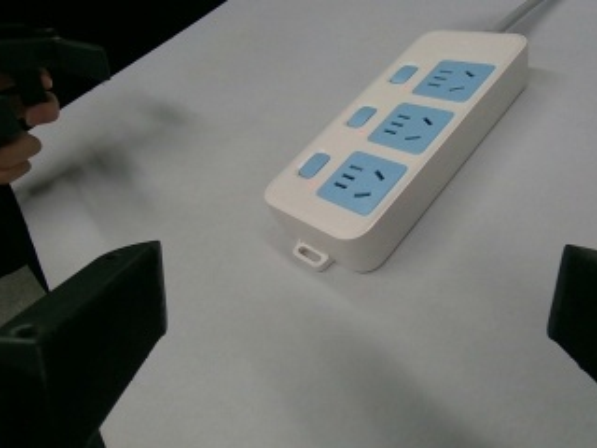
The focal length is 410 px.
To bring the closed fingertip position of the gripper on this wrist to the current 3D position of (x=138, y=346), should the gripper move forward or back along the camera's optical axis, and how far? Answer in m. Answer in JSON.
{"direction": "back", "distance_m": 0.028}

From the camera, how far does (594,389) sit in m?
0.132

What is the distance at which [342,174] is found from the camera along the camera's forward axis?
0.205 m

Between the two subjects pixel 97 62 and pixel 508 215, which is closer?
pixel 508 215

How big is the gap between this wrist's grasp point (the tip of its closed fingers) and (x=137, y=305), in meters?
0.055

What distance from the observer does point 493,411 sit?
140 mm

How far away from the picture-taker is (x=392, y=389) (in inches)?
6.23

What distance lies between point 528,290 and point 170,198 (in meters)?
0.241

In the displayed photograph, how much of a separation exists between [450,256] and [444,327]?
1.40 inches

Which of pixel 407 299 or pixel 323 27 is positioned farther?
pixel 323 27

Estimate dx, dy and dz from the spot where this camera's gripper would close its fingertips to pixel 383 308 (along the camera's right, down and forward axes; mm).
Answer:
(25, 32, 69)

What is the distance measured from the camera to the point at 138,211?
12.22 inches

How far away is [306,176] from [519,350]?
0.126 metres

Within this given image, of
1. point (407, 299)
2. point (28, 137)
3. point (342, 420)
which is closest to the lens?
point (342, 420)

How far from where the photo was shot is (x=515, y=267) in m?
0.169

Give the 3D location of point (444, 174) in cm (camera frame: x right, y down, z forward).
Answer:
(7.5, -2.5, 20.5)

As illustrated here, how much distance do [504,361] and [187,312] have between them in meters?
0.159

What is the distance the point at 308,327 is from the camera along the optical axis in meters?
0.190

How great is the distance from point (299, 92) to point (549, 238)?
226mm

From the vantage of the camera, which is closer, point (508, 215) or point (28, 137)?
point (508, 215)

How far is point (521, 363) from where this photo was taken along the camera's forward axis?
0.478ft

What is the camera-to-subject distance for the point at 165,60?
1.687ft

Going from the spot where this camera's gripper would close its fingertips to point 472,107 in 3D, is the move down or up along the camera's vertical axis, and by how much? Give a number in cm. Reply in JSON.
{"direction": "up", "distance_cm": 6.6}

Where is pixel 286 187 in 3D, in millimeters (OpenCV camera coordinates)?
(-6, -19, 215)

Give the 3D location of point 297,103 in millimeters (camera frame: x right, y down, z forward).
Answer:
(0, -96, 324)

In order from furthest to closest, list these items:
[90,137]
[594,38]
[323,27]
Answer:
[90,137]
[323,27]
[594,38]

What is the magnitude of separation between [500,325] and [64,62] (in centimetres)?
35.3
